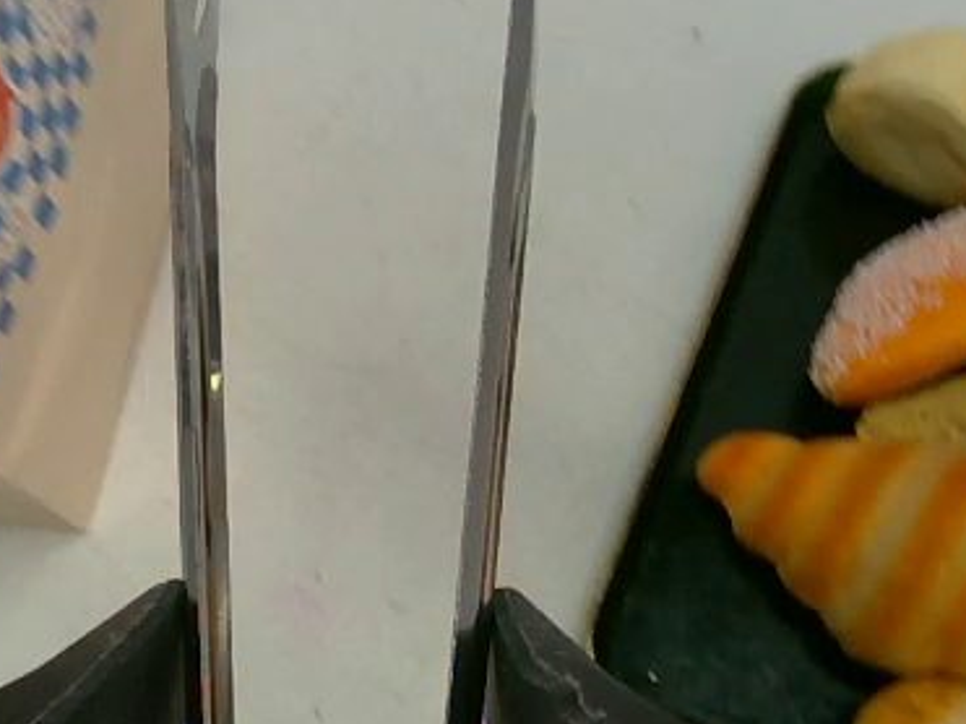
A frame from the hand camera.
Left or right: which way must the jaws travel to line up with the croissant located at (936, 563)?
right
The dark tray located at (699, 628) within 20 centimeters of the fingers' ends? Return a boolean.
false
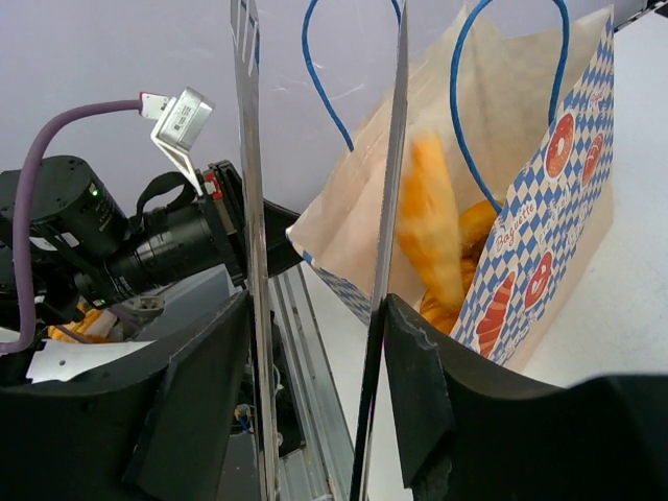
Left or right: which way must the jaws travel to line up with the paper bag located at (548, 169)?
right
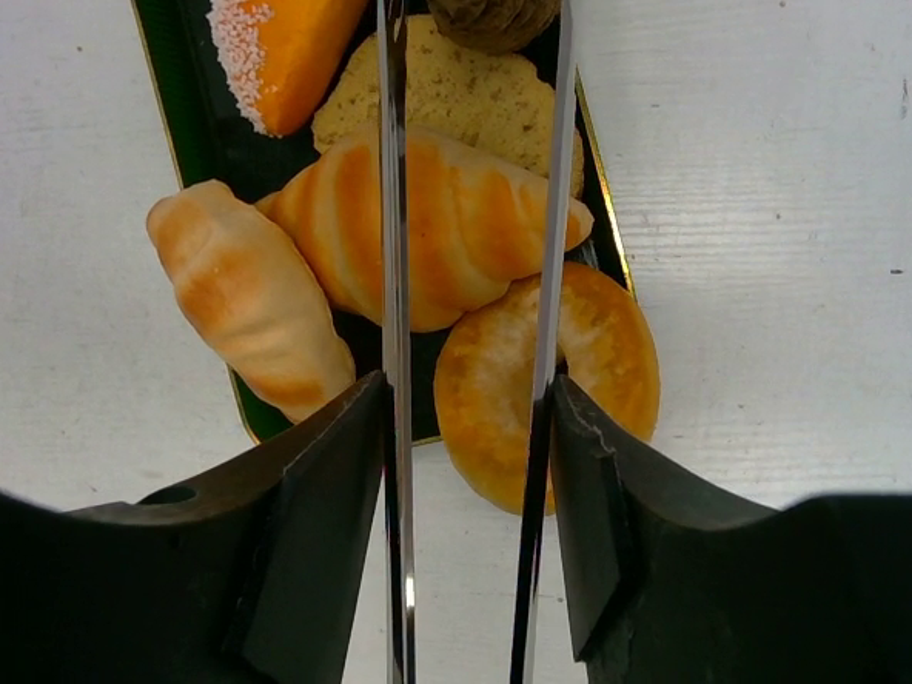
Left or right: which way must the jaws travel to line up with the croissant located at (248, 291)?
left
